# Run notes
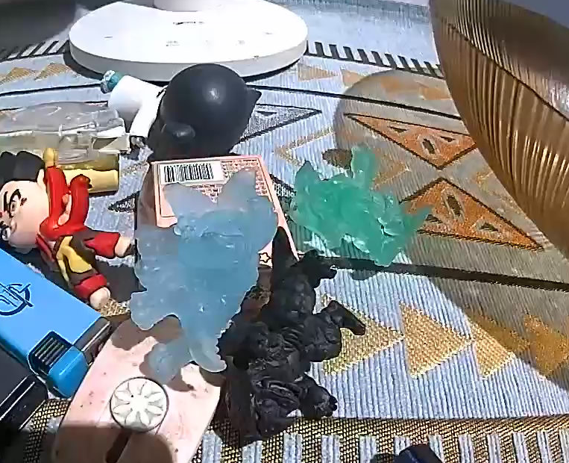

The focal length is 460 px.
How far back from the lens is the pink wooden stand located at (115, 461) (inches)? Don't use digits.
Four inches
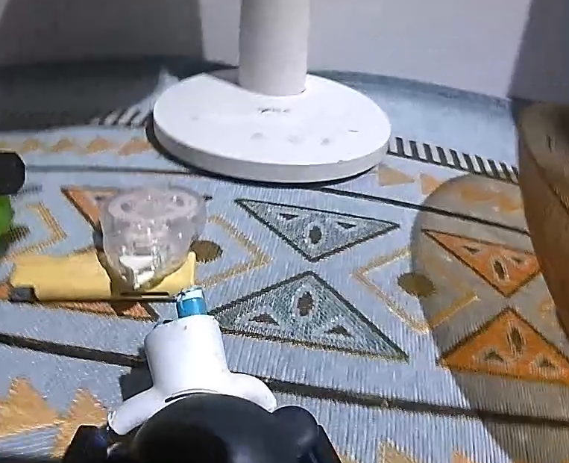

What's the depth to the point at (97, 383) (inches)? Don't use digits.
Six inches
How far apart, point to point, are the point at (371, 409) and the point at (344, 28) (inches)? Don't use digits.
Twelve inches
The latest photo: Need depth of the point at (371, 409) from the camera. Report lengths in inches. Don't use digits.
Six inches
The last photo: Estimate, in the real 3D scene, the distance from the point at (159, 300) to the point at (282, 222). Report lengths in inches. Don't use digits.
Three inches
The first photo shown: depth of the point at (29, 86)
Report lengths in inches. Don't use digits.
Nine inches
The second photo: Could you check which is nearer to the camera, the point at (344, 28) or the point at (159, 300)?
The point at (159, 300)
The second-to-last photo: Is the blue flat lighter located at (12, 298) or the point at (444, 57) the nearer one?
The blue flat lighter located at (12, 298)
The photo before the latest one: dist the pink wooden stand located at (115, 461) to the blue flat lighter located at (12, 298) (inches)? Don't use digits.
Two inches
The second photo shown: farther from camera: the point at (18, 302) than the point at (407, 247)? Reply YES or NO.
NO
